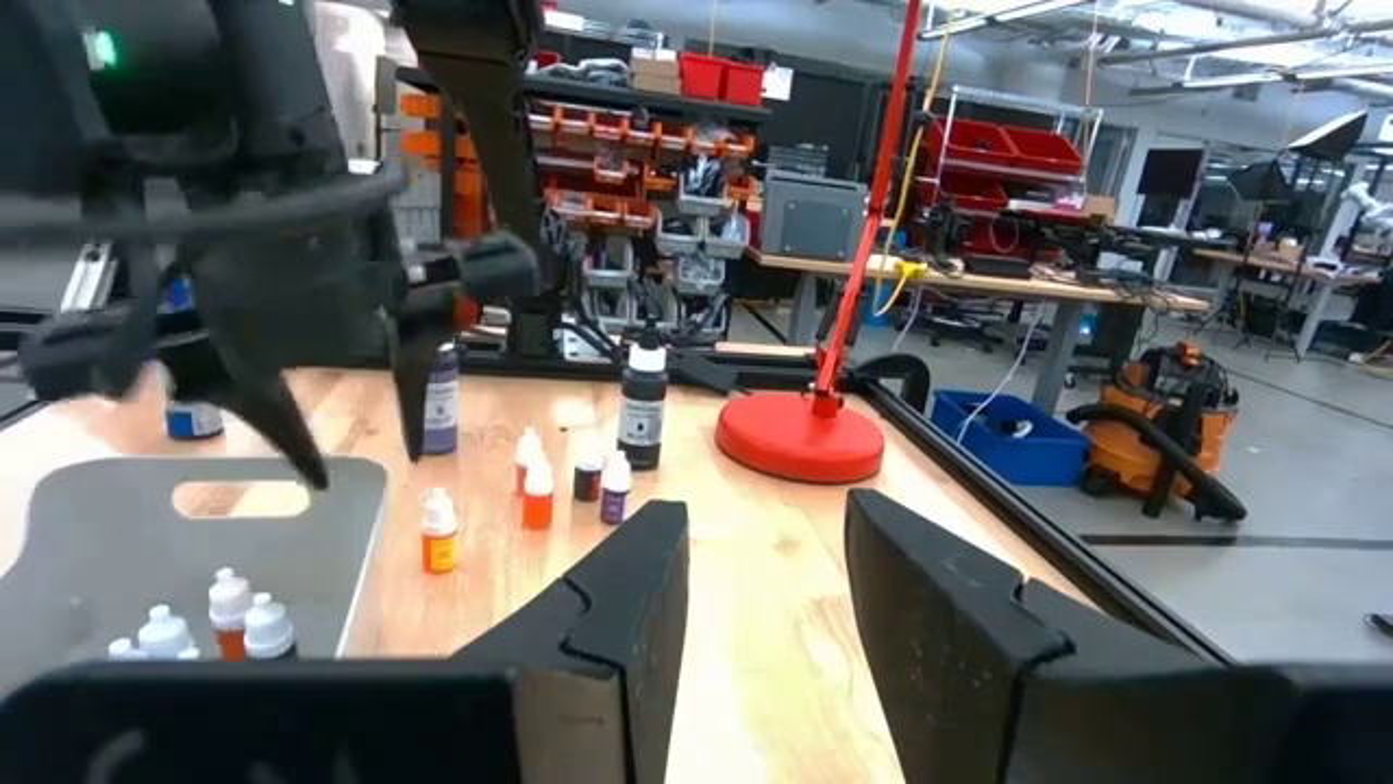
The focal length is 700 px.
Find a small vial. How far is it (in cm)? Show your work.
Position in the image: (438, 523)
Edge pixels: (440, 488), (440, 571)
Size in pixels = 571 - 488 = 83 px
True size ~ 4.6 cm
Depth = focal length * true size / size in pixels = 700 * 4.6 / 83 = 38.8 cm
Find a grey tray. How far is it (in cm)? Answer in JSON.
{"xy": [118, 556], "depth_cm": 32.7}
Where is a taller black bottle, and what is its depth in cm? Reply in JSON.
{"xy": [645, 373], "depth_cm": 52.4}
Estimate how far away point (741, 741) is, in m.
0.30
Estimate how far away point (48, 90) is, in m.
0.17
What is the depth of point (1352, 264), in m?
4.33
